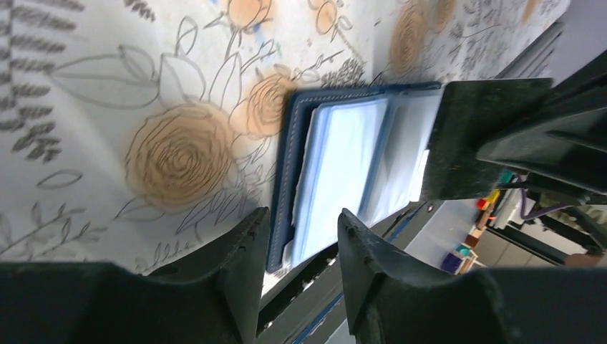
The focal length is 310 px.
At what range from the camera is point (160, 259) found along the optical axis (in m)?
0.12

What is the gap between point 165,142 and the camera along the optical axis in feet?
0.33

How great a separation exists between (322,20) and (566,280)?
0.12 meters

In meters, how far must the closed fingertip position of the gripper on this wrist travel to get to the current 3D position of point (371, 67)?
0.09

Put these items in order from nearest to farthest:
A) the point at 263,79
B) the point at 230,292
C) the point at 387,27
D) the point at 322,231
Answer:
the point at 230,292, the point at 263,79, the point at 387,27, the point at 322,231

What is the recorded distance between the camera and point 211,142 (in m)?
0.11

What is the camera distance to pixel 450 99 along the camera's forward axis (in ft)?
0.50

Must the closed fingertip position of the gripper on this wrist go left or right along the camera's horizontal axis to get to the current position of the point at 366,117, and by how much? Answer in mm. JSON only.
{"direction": "right", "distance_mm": 36}

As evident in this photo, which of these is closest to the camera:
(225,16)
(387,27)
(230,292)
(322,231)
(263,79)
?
(230,292)

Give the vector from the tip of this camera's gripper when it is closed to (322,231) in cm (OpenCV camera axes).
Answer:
(1.3, 1.5, 3.3)

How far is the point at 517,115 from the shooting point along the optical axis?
160mm

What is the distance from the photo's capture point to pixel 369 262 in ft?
0.27

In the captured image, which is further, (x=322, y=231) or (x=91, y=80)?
(x=322, y=231)

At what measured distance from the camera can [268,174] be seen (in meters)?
0.14

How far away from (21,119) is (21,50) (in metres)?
0.02

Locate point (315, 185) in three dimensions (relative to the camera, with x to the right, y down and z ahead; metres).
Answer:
(0.005, 0.005, 0.157)

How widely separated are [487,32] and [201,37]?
0.915ft

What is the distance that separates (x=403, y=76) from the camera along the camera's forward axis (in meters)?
0.20

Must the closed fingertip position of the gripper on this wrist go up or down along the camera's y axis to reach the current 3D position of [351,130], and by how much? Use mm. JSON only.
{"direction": "up", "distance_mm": 42}

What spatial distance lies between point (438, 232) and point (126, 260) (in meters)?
0.48

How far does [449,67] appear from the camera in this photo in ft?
0.80

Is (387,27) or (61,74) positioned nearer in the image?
(61,74)

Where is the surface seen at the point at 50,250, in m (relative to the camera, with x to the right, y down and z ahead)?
(-0.074, 0.022, 0.088)

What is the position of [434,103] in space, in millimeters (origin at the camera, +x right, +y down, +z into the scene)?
(90, -50, 212)

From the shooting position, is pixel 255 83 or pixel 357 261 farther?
pixel 255 83

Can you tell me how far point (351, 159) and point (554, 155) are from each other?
0.11 meters

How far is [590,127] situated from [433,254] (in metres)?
0.45
